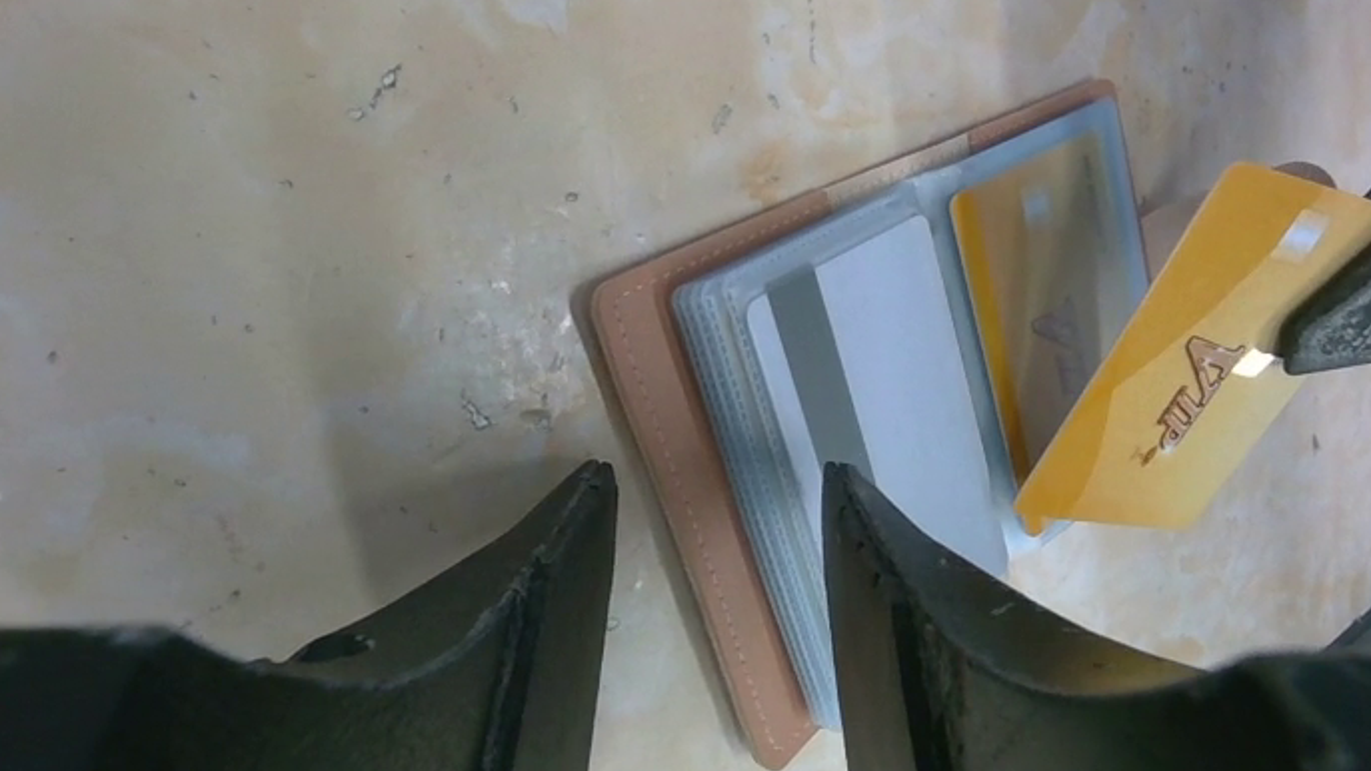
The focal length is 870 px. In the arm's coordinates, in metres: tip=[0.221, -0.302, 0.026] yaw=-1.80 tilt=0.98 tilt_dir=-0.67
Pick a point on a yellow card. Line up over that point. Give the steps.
Yellow card: at (1186, 394)
Where the gripper would land: (687, 479)
Offset right in the picture ≈ 0.100 m
Offset up in the picture ≈ 0.014 m
Picture right, in the arm's axes = (cos(yaw), sin(yaw)) = (cos(-1.80), sin(-1.80)) = (-0.227, -0.974)
Picture up, in the arm's axes = (-sin(yaw), cos(yaw)) = (0.974, -0.227)
Move = offset right × picture right + offset up × picture up = 0.100 × (-0.227, -0.974) + 0.014 × (0.974, -0.227) = (-0.009, -0.101) m
Target = tip + move = (0.221, -0.302) + (-0.009, -0.101) = (0.212, -0.403) m
Distance to move = √((-0.009)² + (-0.101)²) = 0.101 m
Lined up before the move (within 0.02 m)? 0.101 ≥ 0.02, so no
